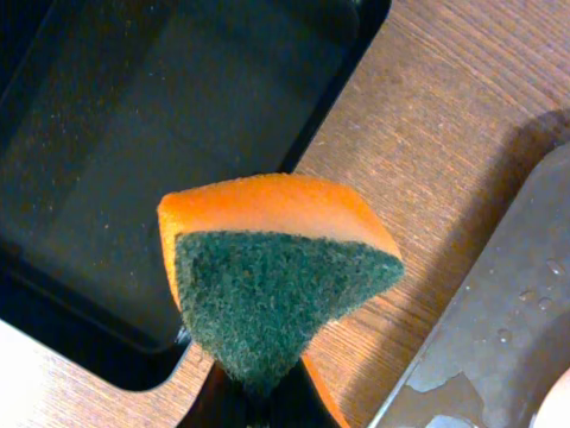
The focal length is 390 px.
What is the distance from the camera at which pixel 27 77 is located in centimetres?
23.1

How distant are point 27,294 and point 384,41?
0.279 meters

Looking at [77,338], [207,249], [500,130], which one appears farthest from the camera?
[500,130]

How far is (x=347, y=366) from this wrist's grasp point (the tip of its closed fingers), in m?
0.184

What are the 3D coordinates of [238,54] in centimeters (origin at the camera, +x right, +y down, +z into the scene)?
(-3.0, -10.0, 24.0)

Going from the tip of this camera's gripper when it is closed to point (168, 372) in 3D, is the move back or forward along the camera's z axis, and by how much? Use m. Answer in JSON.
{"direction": "forward", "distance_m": 0.120}

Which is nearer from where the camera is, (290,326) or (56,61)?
(290,326)

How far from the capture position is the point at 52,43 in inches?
9.10

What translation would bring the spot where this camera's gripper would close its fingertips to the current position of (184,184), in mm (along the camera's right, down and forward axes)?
(-57, -53, 148)

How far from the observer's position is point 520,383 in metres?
0.266

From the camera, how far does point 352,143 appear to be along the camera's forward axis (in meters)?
0.250

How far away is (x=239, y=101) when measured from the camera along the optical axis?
242 millimetres

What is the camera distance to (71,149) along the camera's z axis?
0.777 ft

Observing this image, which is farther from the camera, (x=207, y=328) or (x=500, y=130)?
(x=500, y=130)

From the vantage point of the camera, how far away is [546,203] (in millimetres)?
258

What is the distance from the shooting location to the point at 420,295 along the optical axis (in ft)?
0.849

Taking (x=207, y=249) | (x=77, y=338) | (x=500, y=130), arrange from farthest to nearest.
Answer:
(x=500, y=130) > (x=77, y=338) > (x=207, y=249)

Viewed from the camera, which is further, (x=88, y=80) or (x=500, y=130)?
(x=500, y=130)

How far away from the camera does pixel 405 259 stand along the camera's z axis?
0.843ft

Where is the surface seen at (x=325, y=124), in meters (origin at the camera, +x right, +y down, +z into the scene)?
(0.026, -0.057, 0.249)

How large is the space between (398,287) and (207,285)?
216mm

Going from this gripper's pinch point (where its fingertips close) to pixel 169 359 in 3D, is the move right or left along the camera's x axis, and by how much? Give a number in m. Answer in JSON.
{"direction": "left", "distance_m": 0.065}

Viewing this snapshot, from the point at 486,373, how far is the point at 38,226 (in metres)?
0.311

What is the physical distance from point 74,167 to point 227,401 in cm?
22.4

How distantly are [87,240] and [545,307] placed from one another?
11.97 inches

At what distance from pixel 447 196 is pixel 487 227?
0.034 meters

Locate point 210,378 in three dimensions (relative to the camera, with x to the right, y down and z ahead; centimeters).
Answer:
(-1.4, 3.0, 7.0)
